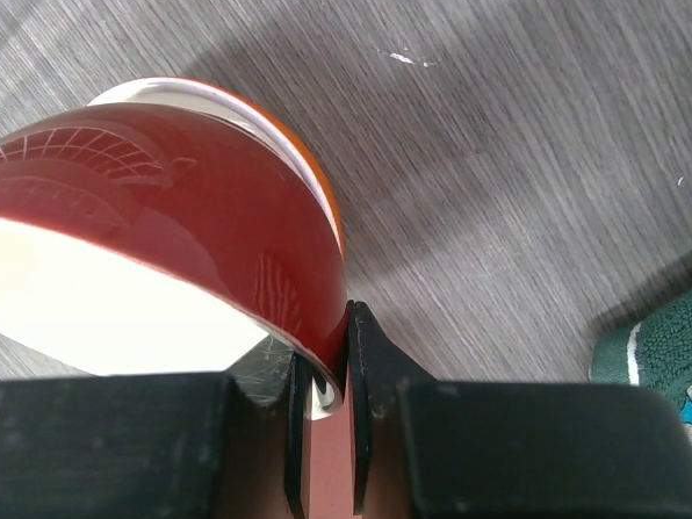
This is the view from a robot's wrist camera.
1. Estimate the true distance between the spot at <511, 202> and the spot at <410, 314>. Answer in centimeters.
7.1
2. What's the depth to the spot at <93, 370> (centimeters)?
16.0
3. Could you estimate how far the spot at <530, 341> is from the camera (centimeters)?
20.9
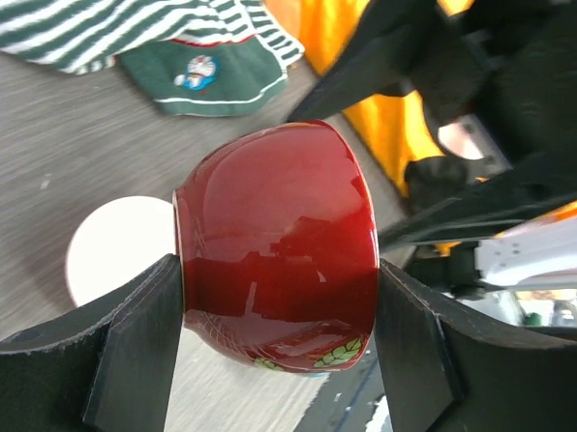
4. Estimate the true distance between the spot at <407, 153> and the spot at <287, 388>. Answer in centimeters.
40.2
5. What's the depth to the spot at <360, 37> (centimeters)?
16.9
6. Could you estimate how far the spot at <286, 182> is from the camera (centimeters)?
13.2
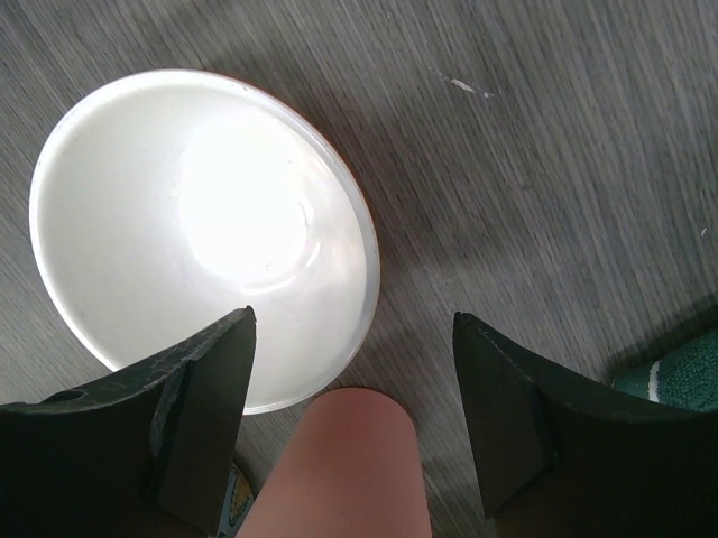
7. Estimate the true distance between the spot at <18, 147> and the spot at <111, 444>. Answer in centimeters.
19.1
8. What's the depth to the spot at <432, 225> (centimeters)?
18.5
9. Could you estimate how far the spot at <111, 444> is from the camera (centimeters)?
6.5
